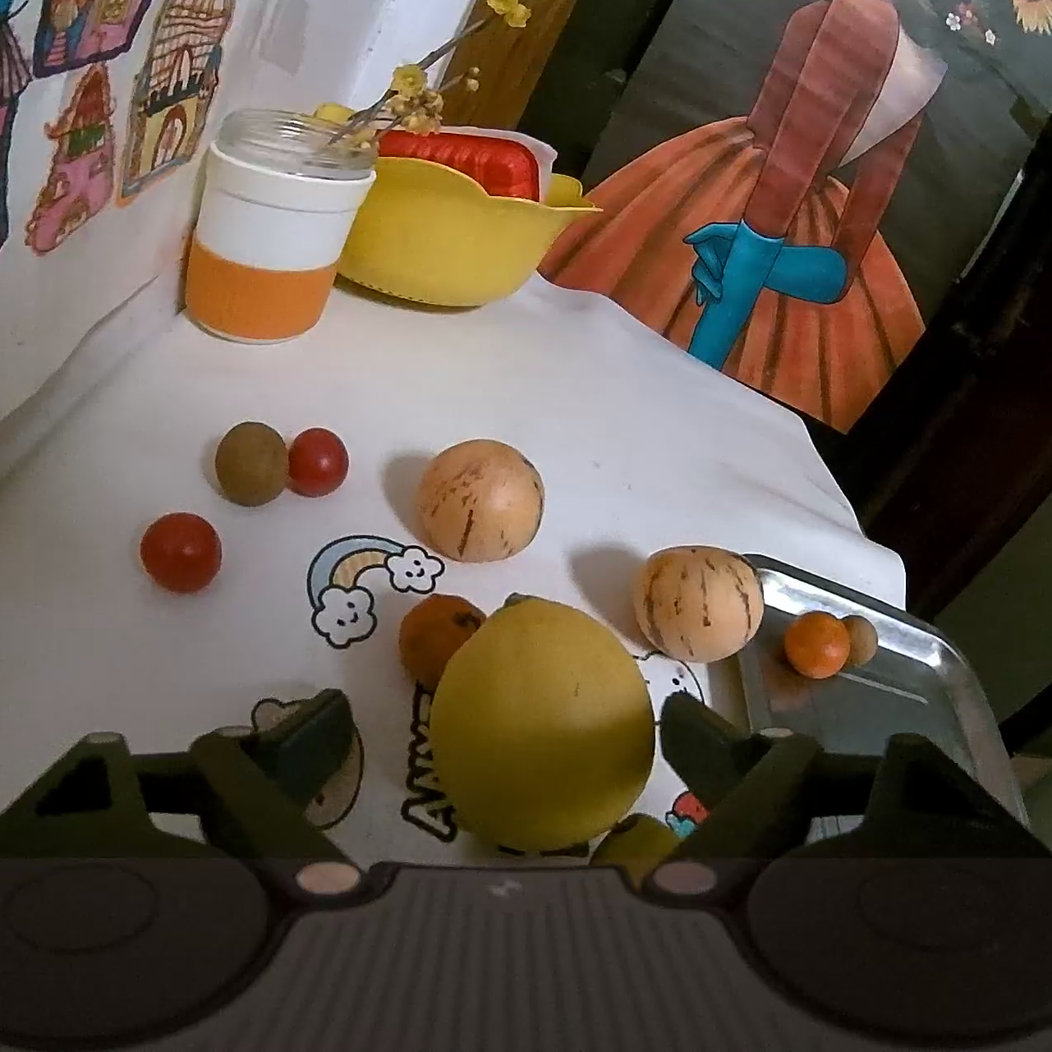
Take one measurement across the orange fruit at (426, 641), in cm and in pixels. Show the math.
Real size ≈ 2.7 cm
Edges: (405, 672), (459, 597)
Size in the image = √((459 − 405)² + (672 − 597)²) = 92 px
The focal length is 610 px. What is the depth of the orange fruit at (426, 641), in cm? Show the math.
Depth = focal length × real size ÷ size in the image = 610 × 2.7 ÷ 92 = 17.9 cm
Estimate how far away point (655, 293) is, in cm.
75.2
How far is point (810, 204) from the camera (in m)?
0.644
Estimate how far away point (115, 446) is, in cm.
19.1
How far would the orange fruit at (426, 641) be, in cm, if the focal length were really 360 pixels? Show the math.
Depth = focal length × real size ÷ size in the image = 360 × 2.7 ÷ 92 = 10.6 cm
